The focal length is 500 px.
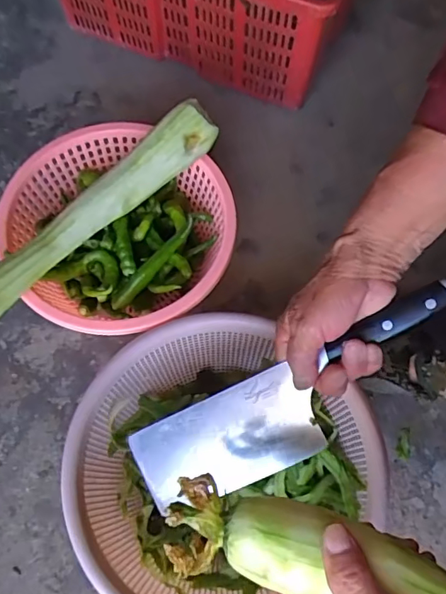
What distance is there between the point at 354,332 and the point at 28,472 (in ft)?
1.178

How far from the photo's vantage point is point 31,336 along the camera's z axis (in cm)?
55.9

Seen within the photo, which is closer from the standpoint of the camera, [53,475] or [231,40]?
[53,475]

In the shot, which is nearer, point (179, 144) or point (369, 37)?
point (179, 144)

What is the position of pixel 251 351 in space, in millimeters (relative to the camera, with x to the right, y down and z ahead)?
(29, 56, 505)

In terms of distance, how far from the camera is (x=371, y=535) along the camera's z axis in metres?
0.295

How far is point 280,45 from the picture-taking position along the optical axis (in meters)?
0.597

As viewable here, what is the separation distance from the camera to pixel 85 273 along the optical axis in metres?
0.531

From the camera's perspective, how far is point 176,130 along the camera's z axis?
50.5 centimetres

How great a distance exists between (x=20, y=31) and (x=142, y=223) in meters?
0.433

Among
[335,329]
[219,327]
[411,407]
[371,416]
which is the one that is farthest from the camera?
[411,407]

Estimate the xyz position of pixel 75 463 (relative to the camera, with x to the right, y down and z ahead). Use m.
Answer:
(-0.127, 0.144, 0.419)

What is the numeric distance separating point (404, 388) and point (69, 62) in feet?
2.134

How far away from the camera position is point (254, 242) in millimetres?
610

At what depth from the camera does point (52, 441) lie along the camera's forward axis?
512 millimetres

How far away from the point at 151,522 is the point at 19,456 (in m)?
0.161

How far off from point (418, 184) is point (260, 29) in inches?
13.65

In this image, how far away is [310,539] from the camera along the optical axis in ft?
0.940

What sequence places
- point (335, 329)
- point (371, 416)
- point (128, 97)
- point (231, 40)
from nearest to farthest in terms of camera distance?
point (335, 329), point (371, 416), point (231, 40), point (128, 97)

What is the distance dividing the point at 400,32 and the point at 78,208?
558 millimetres

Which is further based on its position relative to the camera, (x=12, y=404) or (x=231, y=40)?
(x=231, y=40)

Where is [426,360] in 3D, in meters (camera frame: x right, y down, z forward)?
(0.204, 0.064, 0.498)

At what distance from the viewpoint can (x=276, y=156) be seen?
2.166 feet
